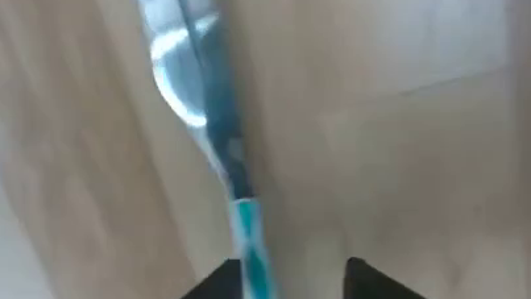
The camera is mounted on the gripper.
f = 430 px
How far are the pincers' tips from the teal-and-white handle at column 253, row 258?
1.4cm

